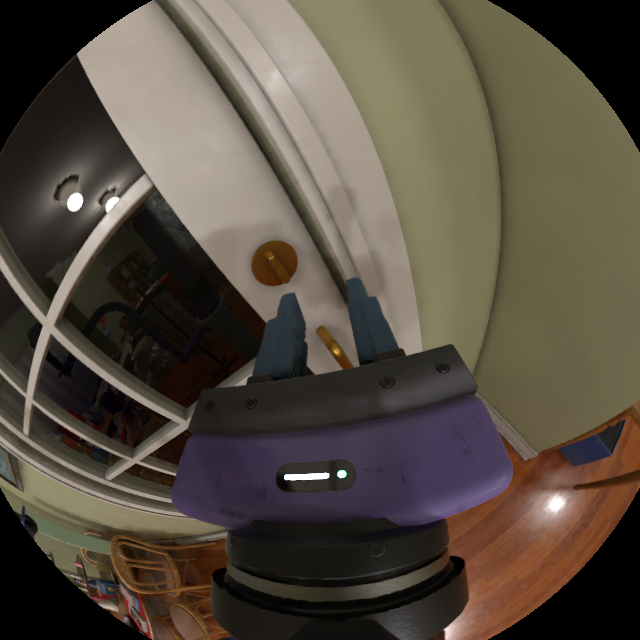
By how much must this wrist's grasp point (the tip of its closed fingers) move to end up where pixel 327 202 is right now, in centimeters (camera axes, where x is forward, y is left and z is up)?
(1.9, -0.3, 9.1)

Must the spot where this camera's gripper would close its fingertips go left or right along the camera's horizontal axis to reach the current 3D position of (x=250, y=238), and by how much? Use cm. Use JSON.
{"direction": "left", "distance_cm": 7.3}

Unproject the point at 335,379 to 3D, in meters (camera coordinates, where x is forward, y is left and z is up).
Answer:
(0.065, -0.005, -0.018)

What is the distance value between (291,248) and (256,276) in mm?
47

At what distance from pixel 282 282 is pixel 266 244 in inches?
1.88

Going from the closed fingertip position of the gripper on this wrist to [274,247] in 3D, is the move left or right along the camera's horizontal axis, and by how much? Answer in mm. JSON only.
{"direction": "left", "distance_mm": 50}

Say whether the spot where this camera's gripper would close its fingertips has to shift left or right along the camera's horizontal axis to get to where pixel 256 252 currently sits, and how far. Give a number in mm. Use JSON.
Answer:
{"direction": "left", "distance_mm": 67}

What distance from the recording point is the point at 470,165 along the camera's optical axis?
23.1 cm

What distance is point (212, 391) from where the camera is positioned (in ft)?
0.239

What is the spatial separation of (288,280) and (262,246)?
0.044m

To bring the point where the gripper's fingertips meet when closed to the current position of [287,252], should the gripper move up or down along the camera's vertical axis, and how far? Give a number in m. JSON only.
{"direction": "up", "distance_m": 0.059}

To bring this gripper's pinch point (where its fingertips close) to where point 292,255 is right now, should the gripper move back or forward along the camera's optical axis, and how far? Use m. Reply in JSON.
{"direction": "forward", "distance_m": 0.071}

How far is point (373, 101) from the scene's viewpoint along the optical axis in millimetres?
141

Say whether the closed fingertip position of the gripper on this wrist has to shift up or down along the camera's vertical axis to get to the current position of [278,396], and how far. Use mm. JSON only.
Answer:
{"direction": "down", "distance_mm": 36}

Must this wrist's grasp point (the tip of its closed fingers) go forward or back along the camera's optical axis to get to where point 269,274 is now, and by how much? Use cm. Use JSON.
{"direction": "forward", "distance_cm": 7.2}

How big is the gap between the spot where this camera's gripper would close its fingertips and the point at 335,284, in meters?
0.127

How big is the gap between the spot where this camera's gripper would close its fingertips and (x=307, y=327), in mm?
141

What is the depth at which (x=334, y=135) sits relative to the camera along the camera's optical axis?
14.2 centimetres

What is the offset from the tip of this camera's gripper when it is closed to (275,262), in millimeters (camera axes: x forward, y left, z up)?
(47, 46, 43)

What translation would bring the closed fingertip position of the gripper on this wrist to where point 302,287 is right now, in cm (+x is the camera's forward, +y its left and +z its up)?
(10.3, 2.4, 2.6)
